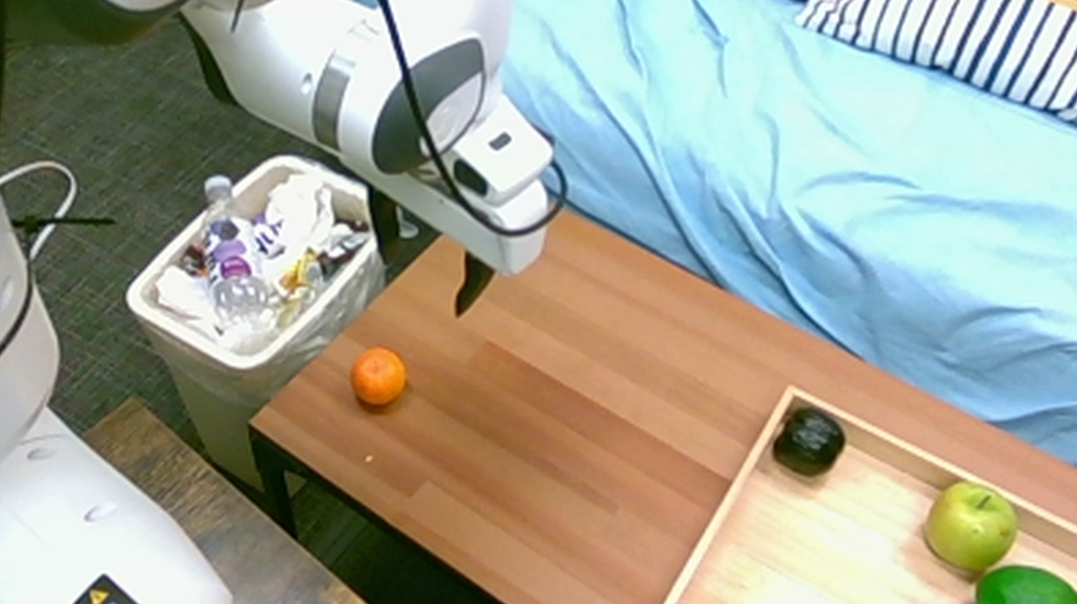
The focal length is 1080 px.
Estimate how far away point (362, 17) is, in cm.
71.2
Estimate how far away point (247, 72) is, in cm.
71.9
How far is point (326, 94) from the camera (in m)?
0.693
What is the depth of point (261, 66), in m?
0.714
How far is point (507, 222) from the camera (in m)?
0.808
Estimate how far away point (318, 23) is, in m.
0.706
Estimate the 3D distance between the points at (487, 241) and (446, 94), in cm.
18.6
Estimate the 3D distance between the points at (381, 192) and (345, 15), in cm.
24.9
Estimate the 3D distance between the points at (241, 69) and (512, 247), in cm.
24.7
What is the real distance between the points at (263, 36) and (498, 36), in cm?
16.4
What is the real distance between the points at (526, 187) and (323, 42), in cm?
20.7
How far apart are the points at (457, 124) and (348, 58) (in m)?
0.090
